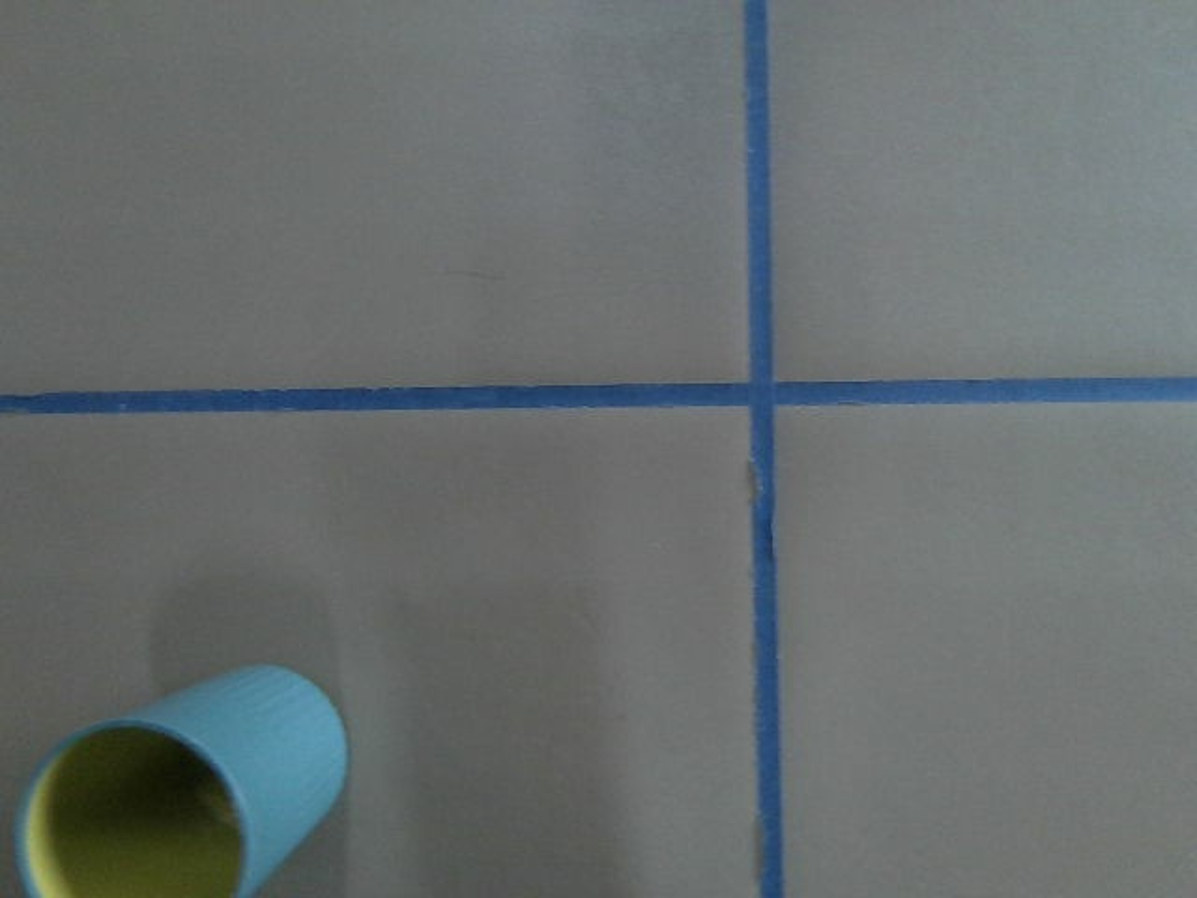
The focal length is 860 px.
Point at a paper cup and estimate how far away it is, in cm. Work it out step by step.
Pixel: (230, 753)
Edges: (32, 782), (343, 782)
Span in pixels = 343 - 32 = 311 px
True span ≈ 11.4 cm
Distance from the camera = focal length · true span / span in pixels = 860 · 11.4 / 311 = 31.5 cm
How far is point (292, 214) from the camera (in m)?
0.391
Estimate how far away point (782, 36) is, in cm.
37.7
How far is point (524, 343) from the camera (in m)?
0.380
